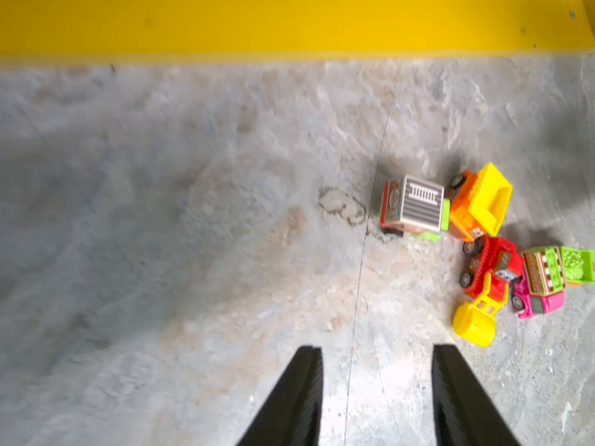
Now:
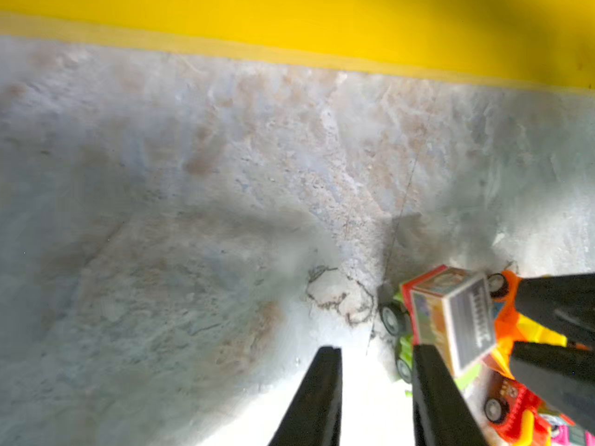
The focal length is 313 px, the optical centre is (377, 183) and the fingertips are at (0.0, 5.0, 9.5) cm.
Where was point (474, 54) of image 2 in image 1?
[425, 35]
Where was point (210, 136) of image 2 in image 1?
[249, 109]
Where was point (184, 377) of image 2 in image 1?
[250, 249]
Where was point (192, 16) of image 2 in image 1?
[232, 39]
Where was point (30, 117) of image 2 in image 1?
[156, 106]
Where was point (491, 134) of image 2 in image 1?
[449, 93]
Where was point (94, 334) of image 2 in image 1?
[200, 222]
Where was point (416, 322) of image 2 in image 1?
[391, 213]
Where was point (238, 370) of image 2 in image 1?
[281, 248]
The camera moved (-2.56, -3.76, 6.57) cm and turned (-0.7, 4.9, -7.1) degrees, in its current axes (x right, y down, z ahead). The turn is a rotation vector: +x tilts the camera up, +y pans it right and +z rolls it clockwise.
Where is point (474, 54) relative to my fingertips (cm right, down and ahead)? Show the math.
Match in image 1: (425, 35)
Lens distortion: small
Corrected for the turn = (425, 35) rotated by (0.7, -4.9, 7.1) degrees = (416, 37)
Parallax in x = 416 − 474 = -58 px
Pixels from centre = 416 − 377 = 39 px
Depth = (focal length × move right − pixels from centre × move ahead) ÷ parallax = (313 × (-2.56) − 39 × 6.57) ÷ (-58) = (-801.28 − 256.23) ÷ (-58) = -1057.51 ÷ (-58) = 18.2 cm
Right of the camera ≈ 5.7 cm
Down from the camera ≈ -7.1 cm
From the fingertips = (right, down, depth) − fingertips = (5.7, -7.1, 18.2) − (0.0, 5.0, 9.5) = (5.7, -12.1, 8.7) cm
Between the fingers? no
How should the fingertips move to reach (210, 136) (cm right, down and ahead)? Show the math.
Match in image 1: (249, 109)
Lens distortion: small, but non-square pixels can throw off triangulation
Depth by eye ≈ 11.3 cm
Right of the camera = (x − centre x) × depth ÷ focal length = (210 − 377) × 11.3 ÷ 313 = -6.0 cm
Down from the camera = (y − centre y) × depth ÷ focal length = (136 − 183) × 11.3 ÷ 313 = -1.7 cm
From the fingertips = (right, down, depth) − fingertips = (-6.0, -1.7, 11.3) − (0.0, 5.0, 9.5) = (-6.0, -6.7, 1.8) cm
Between the fingers? no
